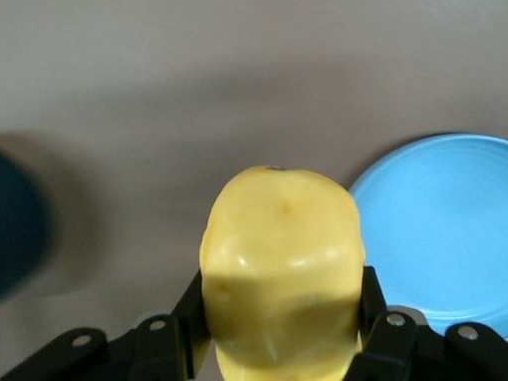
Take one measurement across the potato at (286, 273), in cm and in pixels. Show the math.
Physical size: about 5.6 cm
Endpoints: (201, 273), (362, 273)
Apparent size = 362 - 201 = 161 px
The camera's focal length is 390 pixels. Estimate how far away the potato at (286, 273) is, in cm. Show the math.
Depth = focal length * physical size / apparent size = 390 * 5.6 / 161 = 13.6 cm
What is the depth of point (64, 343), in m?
0.102
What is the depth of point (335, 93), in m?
0.308
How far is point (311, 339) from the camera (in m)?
0.132
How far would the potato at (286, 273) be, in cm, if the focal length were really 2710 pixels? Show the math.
Depth = focal length * physical size / apparent size = 2710 * 5.6 / 161 = 94.3 cm
